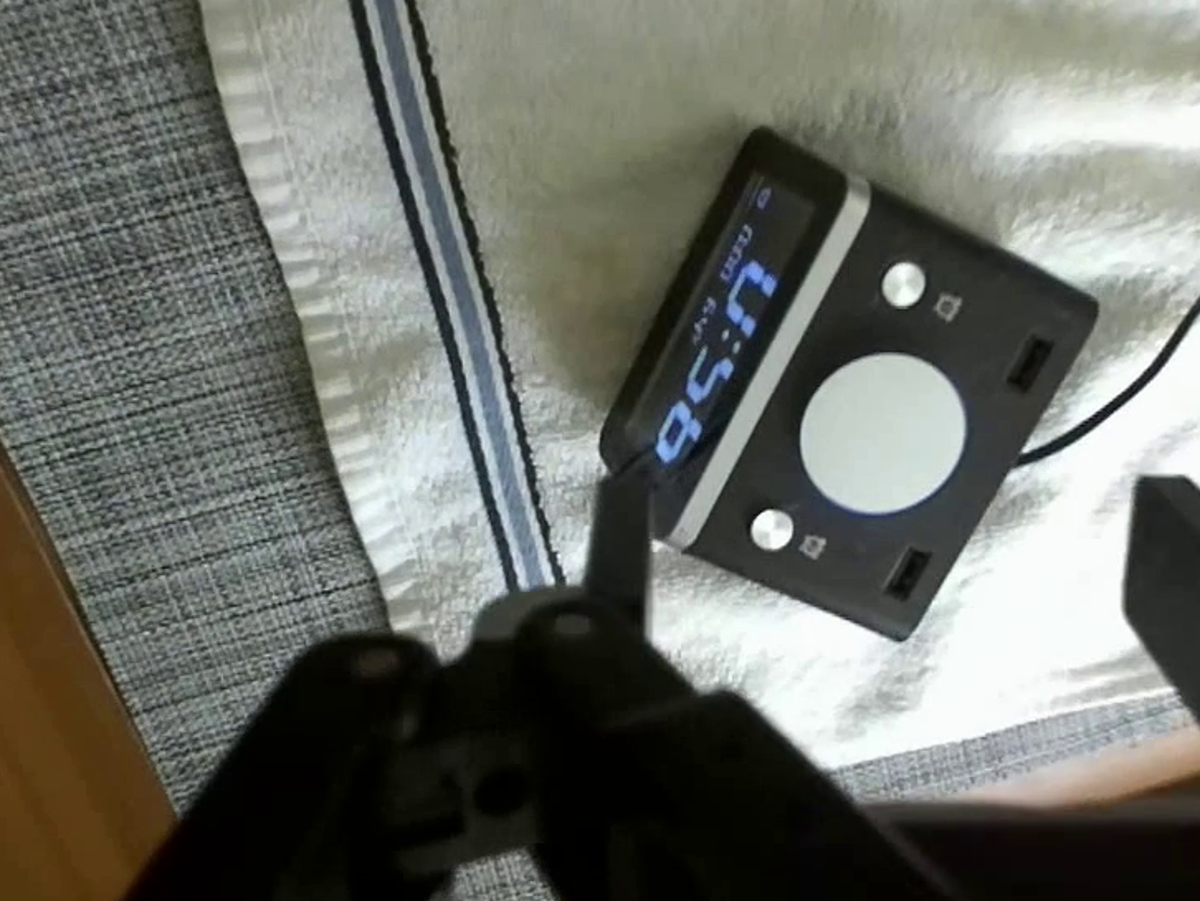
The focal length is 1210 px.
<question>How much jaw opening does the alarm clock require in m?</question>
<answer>0.097</answer>
